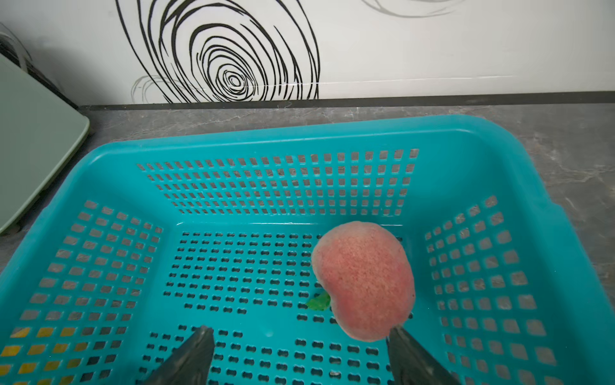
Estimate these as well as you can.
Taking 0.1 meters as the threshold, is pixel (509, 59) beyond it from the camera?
Yes

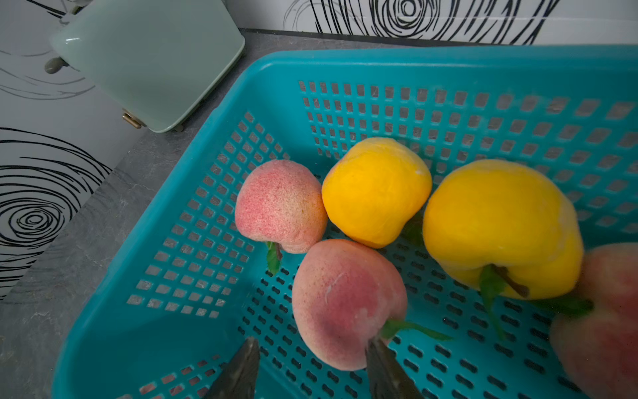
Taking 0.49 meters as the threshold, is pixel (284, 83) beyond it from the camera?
No

